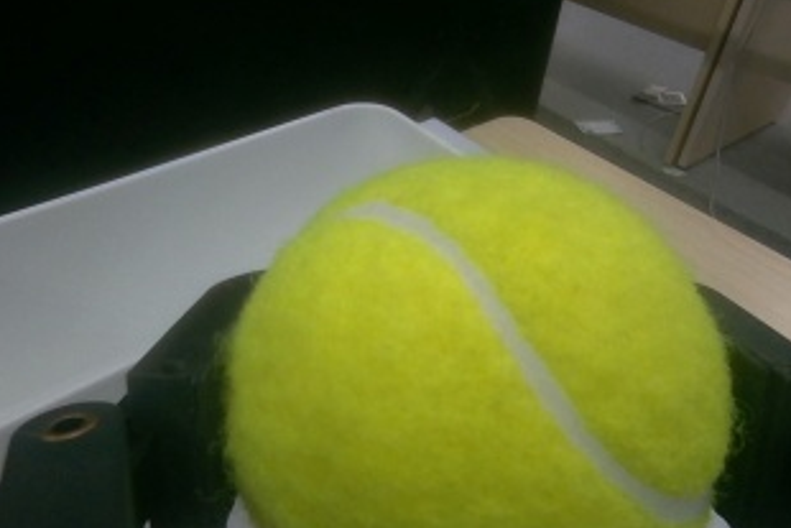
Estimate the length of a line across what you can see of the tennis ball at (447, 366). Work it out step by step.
Actual size ≈ 5.9 cm
Endpoints: (230, 366), (725, 366)
Apparent size = 725 - 230 = 495 px
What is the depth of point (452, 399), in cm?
5.4
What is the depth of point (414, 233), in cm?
6.0
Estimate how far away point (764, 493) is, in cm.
7.1
